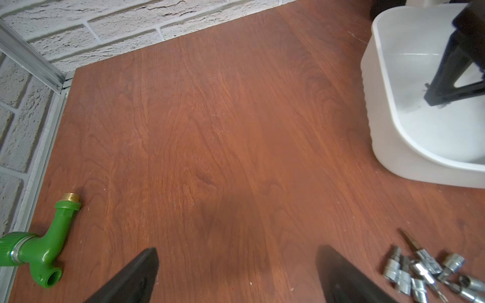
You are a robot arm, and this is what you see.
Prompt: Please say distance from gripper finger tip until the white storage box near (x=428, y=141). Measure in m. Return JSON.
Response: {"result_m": 0.293}

